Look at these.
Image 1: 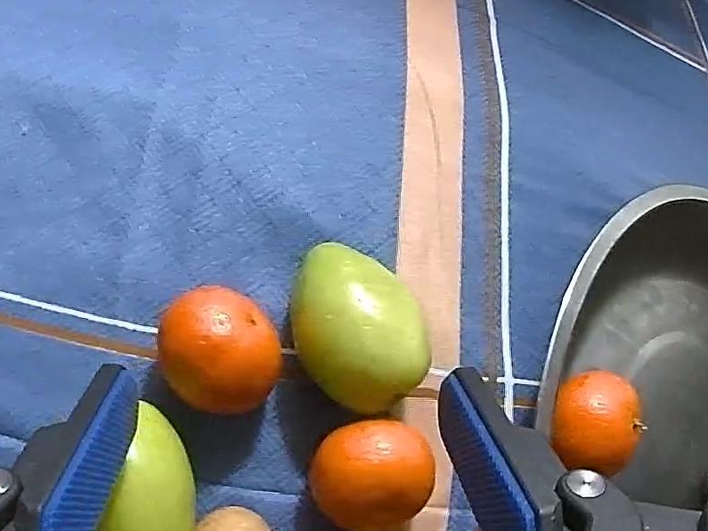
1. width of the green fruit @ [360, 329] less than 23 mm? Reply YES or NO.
NO.
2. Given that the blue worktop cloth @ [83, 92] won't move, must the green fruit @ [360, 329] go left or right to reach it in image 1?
Left.
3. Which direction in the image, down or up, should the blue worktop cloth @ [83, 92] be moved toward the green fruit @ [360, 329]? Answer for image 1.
Down.
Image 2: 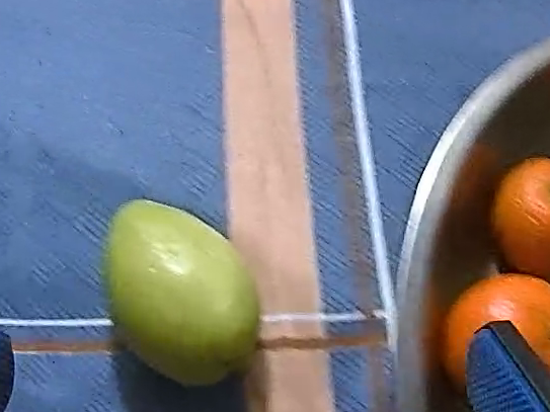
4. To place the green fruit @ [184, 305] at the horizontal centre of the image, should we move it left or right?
Right.
